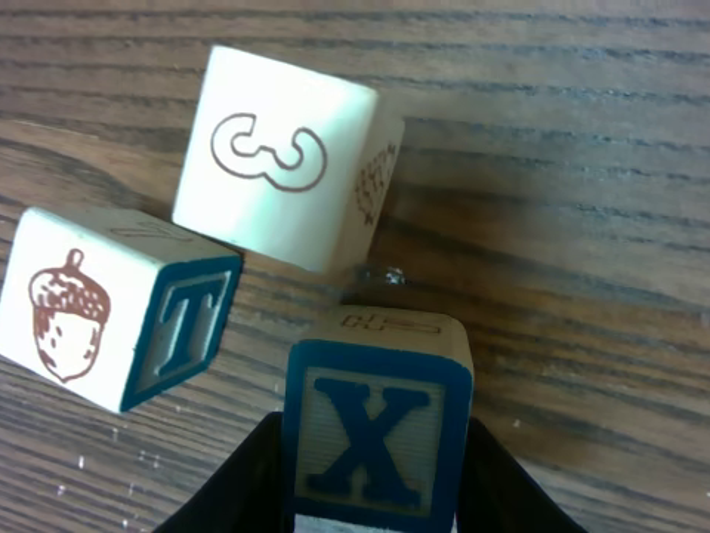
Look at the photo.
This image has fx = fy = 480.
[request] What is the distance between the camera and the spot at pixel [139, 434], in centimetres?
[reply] 12.6 centimetres
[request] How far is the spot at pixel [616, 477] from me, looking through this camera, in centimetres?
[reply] 9.8 centimetres
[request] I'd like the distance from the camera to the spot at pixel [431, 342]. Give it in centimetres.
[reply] 8.1 centimetres
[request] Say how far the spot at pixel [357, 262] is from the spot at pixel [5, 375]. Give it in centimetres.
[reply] 10.3 centimetres
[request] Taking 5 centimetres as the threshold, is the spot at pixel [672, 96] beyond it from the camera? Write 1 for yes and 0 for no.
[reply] 1
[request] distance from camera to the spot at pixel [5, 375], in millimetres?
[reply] 134 millimetres
